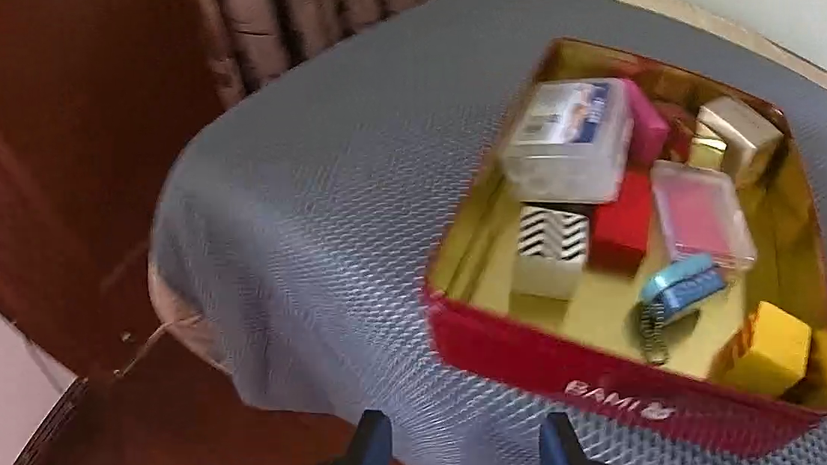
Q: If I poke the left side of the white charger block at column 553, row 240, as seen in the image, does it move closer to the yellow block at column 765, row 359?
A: Yes.
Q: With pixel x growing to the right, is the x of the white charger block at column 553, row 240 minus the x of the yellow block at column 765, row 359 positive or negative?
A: Negative.
